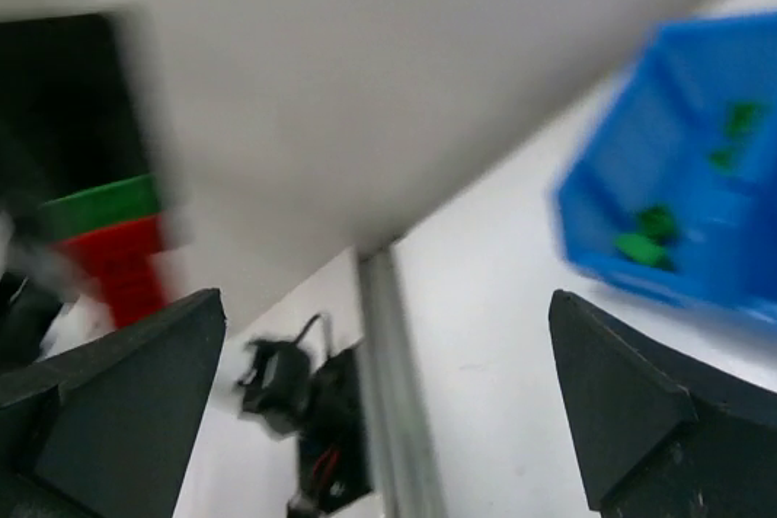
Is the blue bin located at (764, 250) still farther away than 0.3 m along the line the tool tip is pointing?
Nope.
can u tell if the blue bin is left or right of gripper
right
